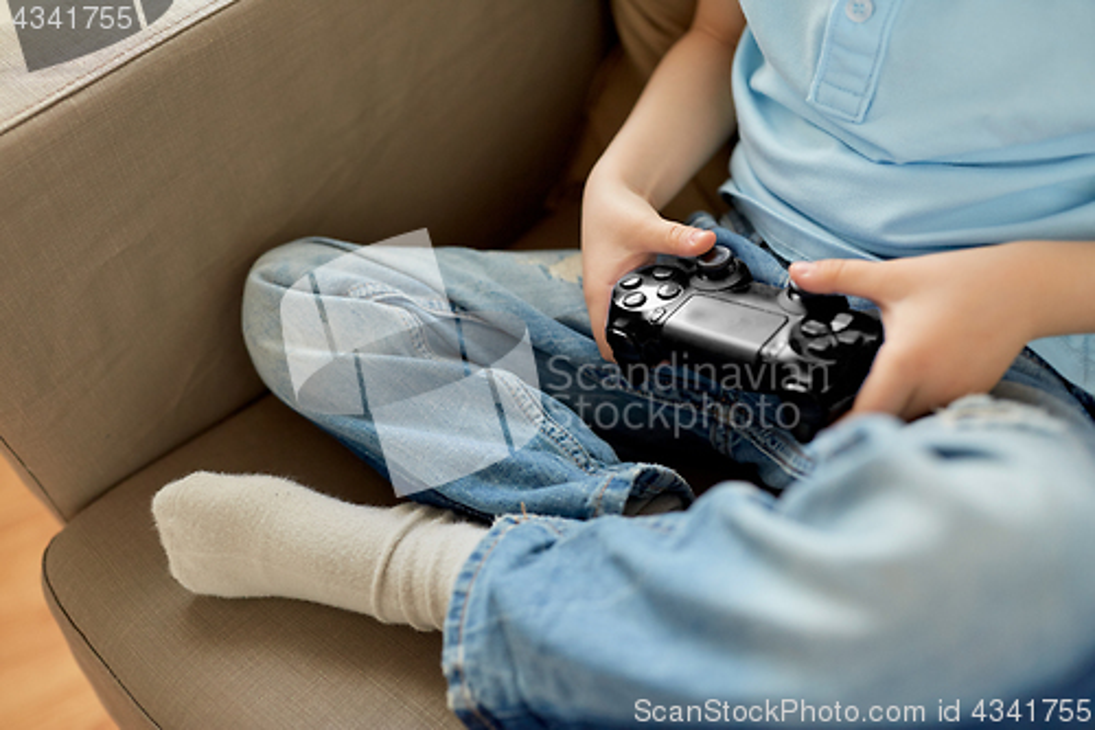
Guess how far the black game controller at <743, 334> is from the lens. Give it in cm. 63.2 cm
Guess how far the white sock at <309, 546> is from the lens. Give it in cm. 69.1 cm
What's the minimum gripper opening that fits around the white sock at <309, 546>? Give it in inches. 2.6 in
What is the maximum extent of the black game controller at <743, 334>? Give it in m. 0.150 m
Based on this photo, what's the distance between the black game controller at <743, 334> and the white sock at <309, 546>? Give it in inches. 11.5 in
